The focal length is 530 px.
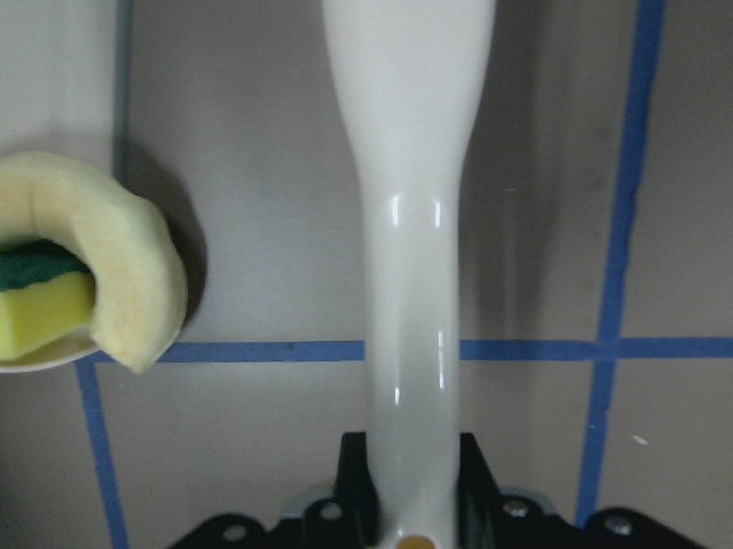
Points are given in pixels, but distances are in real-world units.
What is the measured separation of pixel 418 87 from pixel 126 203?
0.429 ft

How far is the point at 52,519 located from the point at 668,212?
1.094 ft

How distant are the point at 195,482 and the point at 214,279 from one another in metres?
0.11

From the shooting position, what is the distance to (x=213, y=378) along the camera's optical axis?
0.801ft

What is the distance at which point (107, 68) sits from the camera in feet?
0.66

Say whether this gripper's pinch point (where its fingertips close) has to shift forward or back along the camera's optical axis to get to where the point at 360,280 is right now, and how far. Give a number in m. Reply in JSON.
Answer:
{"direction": "forward", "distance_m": 0.063}

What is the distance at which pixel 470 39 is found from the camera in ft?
0.39

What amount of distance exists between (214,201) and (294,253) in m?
0.04

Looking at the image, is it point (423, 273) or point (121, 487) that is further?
point (121, 487)

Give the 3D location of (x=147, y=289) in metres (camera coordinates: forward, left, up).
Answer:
(0.206, 0.088, -0.007)

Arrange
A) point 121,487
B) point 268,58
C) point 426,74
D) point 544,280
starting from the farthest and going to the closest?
point 121,487 > point 544,280 > point 268,58 > point 426,74

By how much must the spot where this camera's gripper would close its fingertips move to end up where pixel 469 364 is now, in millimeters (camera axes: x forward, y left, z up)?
(73, -31, 19)

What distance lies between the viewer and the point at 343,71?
122 mm

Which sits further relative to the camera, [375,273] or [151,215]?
[151,215]

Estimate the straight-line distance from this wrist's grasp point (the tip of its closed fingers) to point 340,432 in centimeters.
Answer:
9.4

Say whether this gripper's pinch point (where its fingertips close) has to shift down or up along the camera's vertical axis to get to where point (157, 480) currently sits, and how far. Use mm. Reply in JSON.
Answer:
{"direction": "down", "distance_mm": 46}

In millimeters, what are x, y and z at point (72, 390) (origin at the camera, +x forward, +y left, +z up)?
(251, 143, -57)

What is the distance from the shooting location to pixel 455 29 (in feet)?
0.38

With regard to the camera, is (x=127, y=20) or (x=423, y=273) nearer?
(x=423, y=273)

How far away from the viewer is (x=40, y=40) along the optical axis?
19.5 cm

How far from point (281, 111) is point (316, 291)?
0.245 ft

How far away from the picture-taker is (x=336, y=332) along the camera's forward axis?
23.3 cm

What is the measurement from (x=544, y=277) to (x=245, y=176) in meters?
0.13

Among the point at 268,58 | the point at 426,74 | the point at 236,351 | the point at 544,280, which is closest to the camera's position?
the point at 426,74

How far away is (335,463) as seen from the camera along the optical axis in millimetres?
254

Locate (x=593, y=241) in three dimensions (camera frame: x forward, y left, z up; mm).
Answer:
(212, -88, 12)

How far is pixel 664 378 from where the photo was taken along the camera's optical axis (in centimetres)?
23.0
